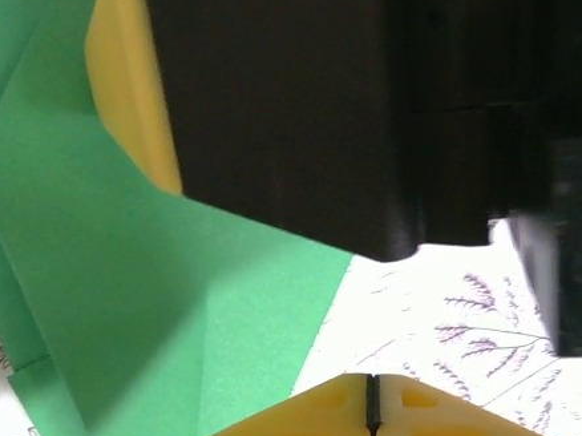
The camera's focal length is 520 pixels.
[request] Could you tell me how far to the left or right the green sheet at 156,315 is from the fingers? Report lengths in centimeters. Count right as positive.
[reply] -5.0
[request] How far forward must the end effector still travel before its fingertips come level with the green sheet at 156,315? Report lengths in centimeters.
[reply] 2.7
